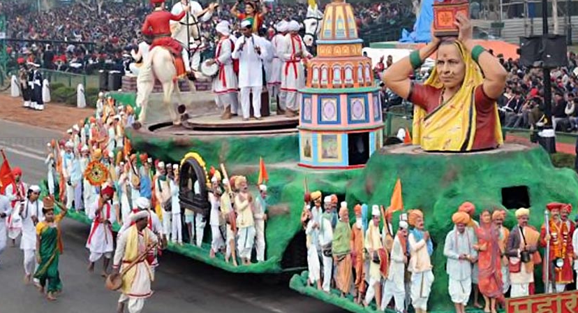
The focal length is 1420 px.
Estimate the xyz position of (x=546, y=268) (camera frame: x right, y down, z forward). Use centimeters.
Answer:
(305, 133, 1683)

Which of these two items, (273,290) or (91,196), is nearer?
(273,290)

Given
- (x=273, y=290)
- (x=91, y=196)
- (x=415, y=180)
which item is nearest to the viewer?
(x=415, y=180)

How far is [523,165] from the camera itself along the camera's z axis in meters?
17.4

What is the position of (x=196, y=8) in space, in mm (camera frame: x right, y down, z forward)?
(-1754, -2812, 26904)

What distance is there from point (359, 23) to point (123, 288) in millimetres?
40913

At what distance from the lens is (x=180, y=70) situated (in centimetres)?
2447

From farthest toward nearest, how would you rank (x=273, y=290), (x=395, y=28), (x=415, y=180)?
(x=395, y=28)
(x=273, y=290)
(x=415, y=180)

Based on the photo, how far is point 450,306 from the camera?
1648 cm

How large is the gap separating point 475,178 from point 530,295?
161 cm

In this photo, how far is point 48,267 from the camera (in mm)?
20189

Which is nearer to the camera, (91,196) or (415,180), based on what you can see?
(415,180)

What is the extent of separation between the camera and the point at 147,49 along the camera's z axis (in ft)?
79.9

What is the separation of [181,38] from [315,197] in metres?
9.12

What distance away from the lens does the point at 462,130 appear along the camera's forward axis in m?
17.8

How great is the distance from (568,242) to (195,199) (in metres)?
6.29

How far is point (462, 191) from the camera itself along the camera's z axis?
55.4ft

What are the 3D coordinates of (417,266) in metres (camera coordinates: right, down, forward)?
(1.47, 1.26, 16.28)

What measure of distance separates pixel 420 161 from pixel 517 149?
137cm

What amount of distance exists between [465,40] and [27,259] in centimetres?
772

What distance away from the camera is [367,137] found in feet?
67.2

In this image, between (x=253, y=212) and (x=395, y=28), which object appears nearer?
(x=253, y=212)

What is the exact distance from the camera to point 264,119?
22838 mm
